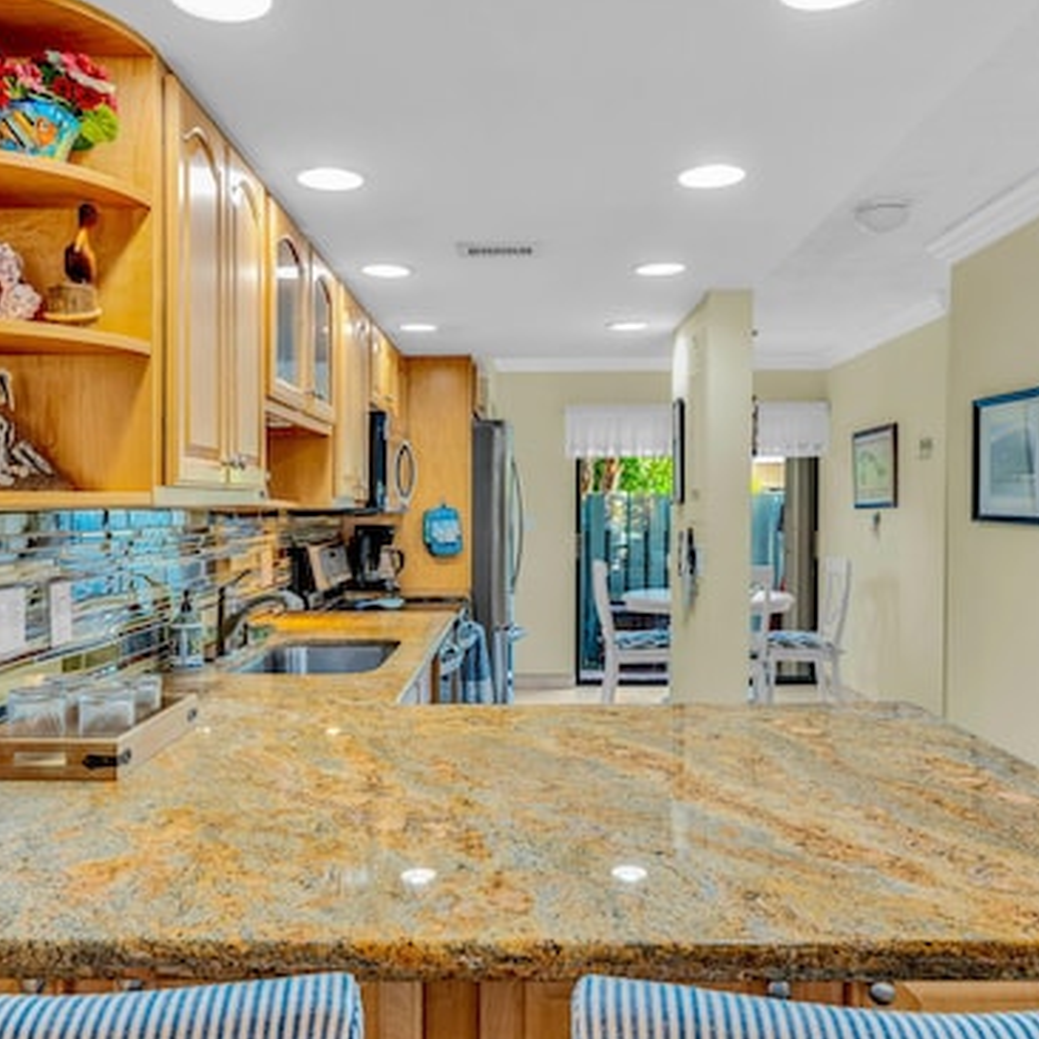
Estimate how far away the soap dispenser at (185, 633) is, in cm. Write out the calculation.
Opposite edges: (187, 588), (187, 669)
True span: about 19.6 cm
Span in pixels = 669 - 588 = 81 px
Focal length: about 950 px
Distance = focal length * true span / span in pixels = 950 * 19.6 / 81 = 229.9 cm
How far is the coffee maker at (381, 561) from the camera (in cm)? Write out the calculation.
Opposite edges: (378, 521), (378, 591)
True span: about 33.5 cm
Span in pixels = 591 - 521 = 70 px
Distance = focal length * true span / span in pixels = 950 * 33.5 / 70 = 454.6 cm
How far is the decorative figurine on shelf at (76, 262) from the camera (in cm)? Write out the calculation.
Opposite edges: (80, 203), (79, 324)
True span: about 18.8 cm
Span in pixels = sqrt((80 - 79)^2 + (324 - 203)^2) = 121 px
Distance = focal length * true span / span in pixels = 950 * 18.8 / 121 = 147.6 cm
